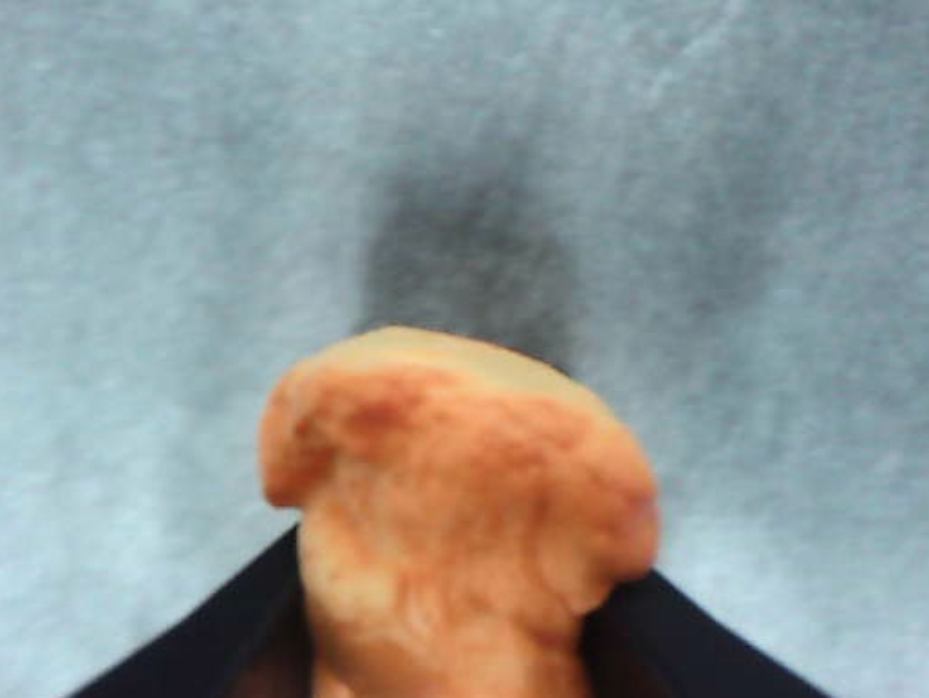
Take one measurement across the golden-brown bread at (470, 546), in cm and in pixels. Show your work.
Actual size ≈ 3.9 cm
Edge pixels: (299, 546), (656, 546)
Apparent size = 656 − 299 = 357 px
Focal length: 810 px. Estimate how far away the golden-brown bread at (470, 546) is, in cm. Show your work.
Distance from the camera = focal length × actual size / apparent size = 810 × 3.9 / 357 = 8.8 cm
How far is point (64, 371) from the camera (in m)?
0.14
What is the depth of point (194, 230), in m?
0.13
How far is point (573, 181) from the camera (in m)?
0.12
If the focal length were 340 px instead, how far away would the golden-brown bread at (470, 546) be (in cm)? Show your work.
Distance from the camera = focal length × actual size / apparent size = 340 × 3.9 / 357 = 3.7 cm
